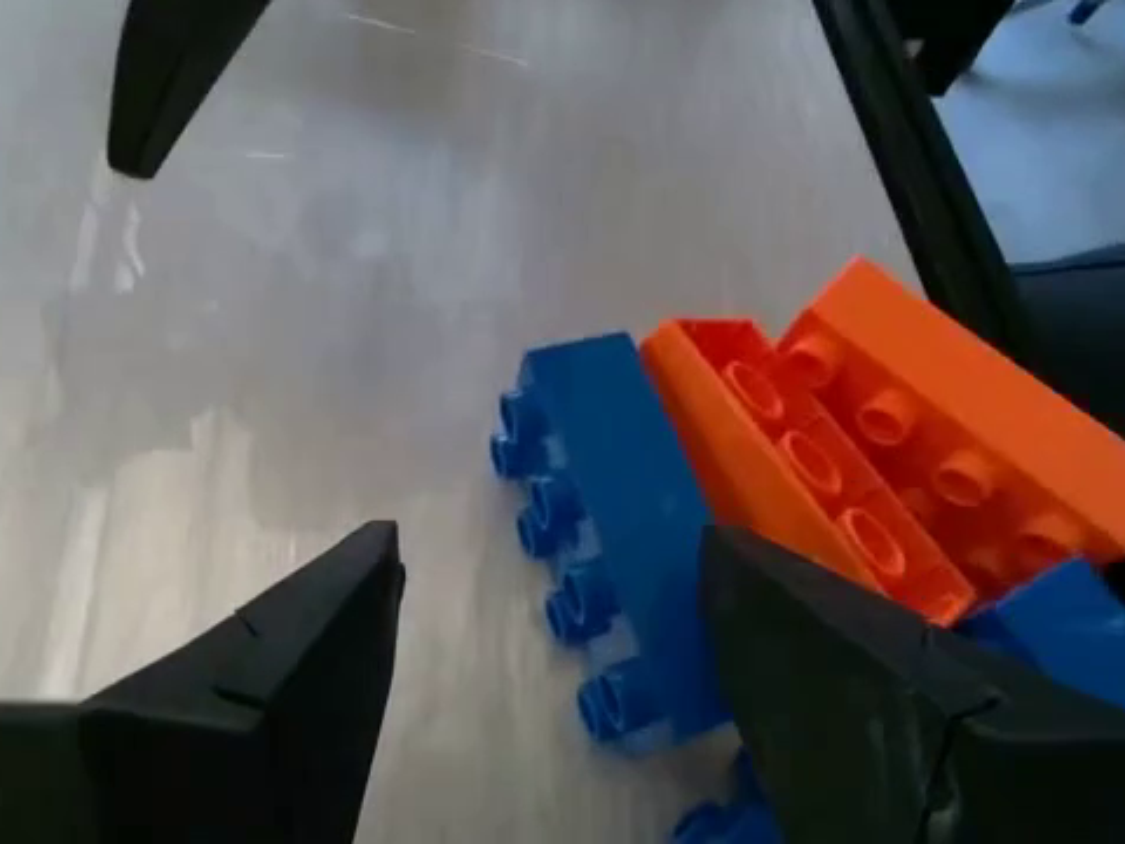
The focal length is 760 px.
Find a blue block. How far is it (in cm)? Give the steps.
Position in the image: (584, 444)
Opposite edges: (552, 348), (685, 736)
Size in the image = sqrt((685 - 552)^2 + (736 - 348)^2) = 410 px
Real size ≈ 6.2 cm
Distance = focal length * real size / size in the image = 760 * 6.2 / 410 = 11.5 cm
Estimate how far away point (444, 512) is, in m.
0.15
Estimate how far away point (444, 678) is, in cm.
13.1
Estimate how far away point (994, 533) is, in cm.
13.1
